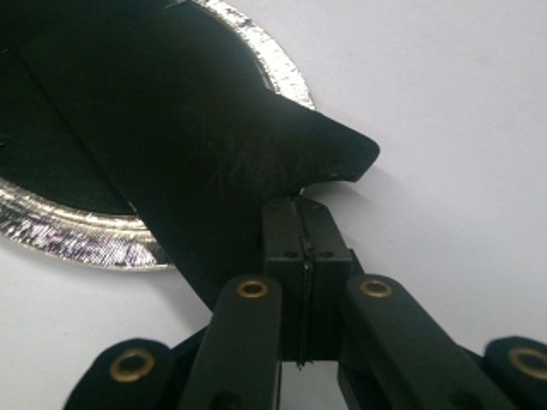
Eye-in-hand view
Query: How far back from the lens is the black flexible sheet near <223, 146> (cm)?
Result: 11.4
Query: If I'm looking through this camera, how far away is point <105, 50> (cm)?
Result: 14.1
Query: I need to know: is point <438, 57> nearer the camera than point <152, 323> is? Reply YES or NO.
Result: NO
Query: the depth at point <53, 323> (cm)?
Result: 10.1
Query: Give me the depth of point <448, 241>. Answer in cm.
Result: 12.0
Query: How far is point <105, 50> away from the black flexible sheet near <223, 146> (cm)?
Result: 7.1
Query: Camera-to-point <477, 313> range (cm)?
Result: 11.0
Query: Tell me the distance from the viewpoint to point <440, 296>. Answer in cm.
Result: 11.2
